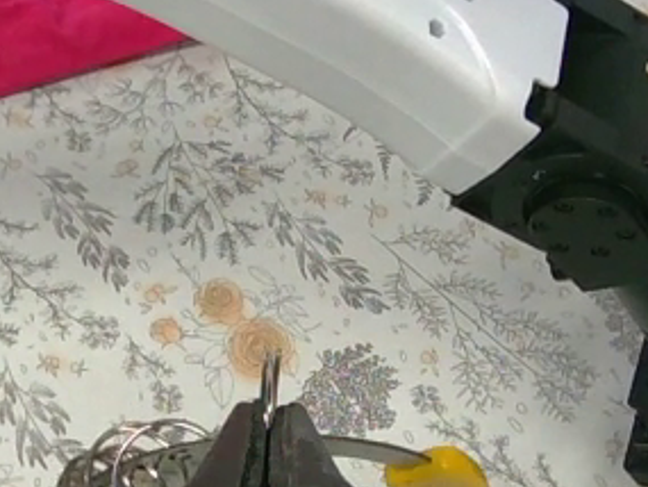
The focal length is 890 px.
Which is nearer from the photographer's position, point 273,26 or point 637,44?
point 273,26

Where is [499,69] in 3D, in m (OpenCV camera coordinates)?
(0.052, -0.051, 0.273)

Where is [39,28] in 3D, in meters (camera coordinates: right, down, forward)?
(-0.199, -0.150, 0.623)

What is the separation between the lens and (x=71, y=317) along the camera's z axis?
0.531m

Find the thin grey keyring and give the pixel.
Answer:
(137,474)

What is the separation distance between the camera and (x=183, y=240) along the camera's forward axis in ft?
1.859

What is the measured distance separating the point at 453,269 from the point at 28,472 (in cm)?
28.4

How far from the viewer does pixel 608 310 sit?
56.3 cm

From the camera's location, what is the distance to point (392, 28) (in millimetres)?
262

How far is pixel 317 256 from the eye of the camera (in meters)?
0.568

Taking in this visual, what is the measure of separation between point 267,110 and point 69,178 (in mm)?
144

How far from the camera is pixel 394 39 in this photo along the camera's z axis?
0.865 ft

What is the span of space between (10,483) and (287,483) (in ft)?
1.383

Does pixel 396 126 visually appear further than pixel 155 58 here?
No

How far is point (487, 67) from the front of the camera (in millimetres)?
271

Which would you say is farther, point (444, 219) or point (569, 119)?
point (444, 219)

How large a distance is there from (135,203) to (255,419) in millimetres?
465

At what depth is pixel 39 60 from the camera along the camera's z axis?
2.031ft
